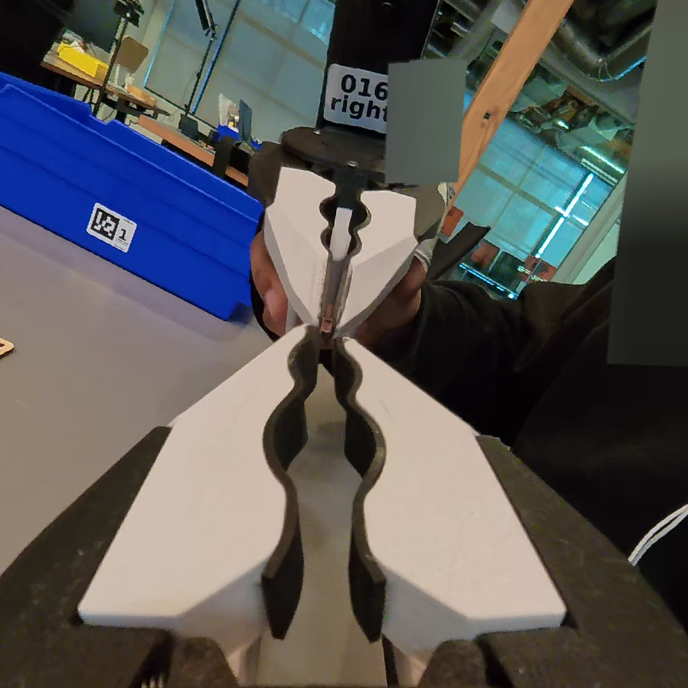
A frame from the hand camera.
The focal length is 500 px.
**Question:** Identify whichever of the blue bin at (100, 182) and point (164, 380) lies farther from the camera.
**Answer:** My answer is the blue bin at (100, 182).

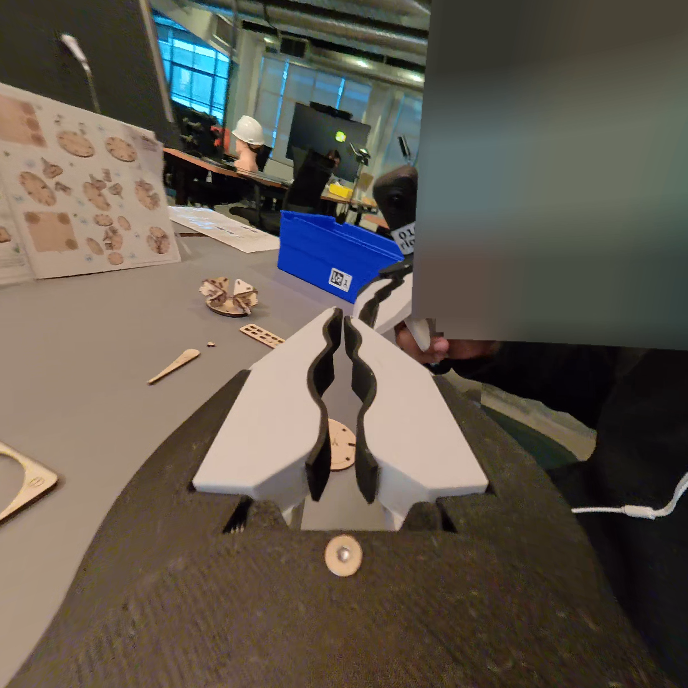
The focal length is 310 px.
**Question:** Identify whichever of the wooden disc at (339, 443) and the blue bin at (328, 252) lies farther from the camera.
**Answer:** My answer is the blue bin.

